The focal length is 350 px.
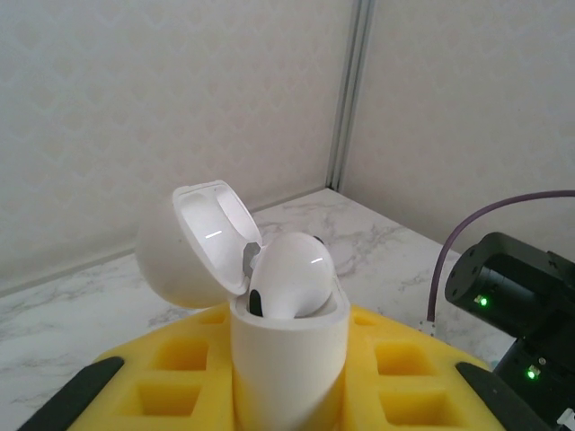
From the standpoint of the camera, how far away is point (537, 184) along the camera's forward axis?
630 mm

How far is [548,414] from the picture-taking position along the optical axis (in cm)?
27.0

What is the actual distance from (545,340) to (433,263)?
396 mm

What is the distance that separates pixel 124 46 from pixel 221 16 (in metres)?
0.168

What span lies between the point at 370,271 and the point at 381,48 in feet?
1.654

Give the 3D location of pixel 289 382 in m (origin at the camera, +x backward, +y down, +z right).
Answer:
(-0.054, 0.026, 0.001)

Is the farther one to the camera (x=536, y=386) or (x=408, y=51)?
(x=408, y=51)

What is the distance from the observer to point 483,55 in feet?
2.093

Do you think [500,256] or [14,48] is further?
[14,48]

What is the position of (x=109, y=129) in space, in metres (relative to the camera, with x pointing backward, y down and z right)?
(-0.523, -0.128, -0.266)

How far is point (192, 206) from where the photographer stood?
6.2 cm

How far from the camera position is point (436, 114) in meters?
0.733

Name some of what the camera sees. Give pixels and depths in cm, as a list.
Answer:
- open white charging case [287,359]: 5.3 cm
- white earbud [292,274]: 6.0 cm

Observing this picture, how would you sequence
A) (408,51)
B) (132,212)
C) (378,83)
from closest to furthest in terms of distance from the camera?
(132,212), (408,51), (378,83)

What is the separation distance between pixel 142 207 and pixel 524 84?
706 millimetres

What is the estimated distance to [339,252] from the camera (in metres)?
0.663

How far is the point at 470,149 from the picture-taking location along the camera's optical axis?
701 mm

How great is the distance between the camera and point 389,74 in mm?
784
